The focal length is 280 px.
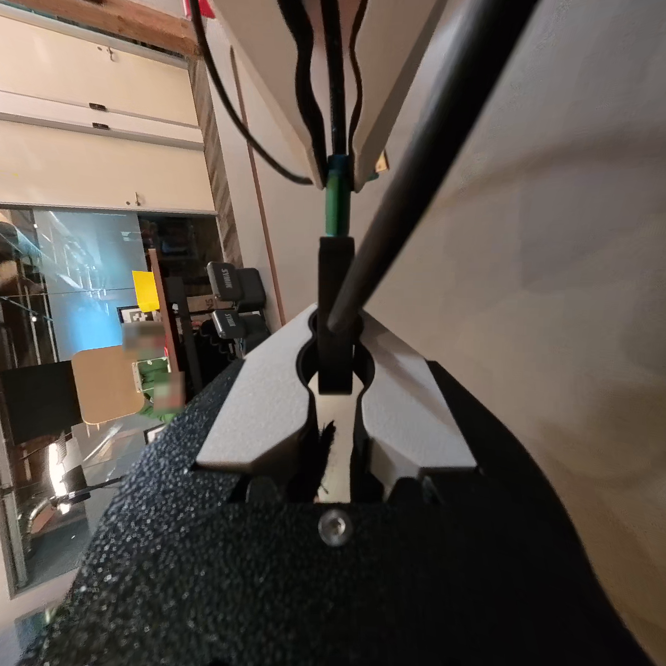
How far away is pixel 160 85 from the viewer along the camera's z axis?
12.235 feet

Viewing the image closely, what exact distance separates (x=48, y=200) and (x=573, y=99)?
4.510 m

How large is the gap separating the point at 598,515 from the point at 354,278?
0.581ft

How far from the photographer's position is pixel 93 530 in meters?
2.921

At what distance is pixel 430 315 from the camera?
0.205m

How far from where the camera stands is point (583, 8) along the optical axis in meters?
0.115

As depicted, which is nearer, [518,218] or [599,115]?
[599,115]

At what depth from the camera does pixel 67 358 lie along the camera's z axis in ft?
9.763

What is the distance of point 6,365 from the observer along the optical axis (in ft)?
9.045

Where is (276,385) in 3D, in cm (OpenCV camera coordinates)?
(-1.7, 1.6, 8.4)

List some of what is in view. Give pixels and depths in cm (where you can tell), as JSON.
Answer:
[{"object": "pale worktop", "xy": [540, 252], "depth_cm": 14.1}, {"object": "thicker black cable", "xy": [414, 162]}, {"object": "switch", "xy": [334, 324], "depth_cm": 8.9}]

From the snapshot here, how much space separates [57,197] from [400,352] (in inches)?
177.48

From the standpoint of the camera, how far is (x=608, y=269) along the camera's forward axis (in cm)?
12.1

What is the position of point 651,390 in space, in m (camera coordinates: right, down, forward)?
(0.132, 0.024, 0.116)

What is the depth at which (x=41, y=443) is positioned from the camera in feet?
9.382

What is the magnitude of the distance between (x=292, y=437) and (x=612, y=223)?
15.5 centimetres

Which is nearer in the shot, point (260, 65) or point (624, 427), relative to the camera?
point (260, 65)

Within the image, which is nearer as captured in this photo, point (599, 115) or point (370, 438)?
point (370, 438)
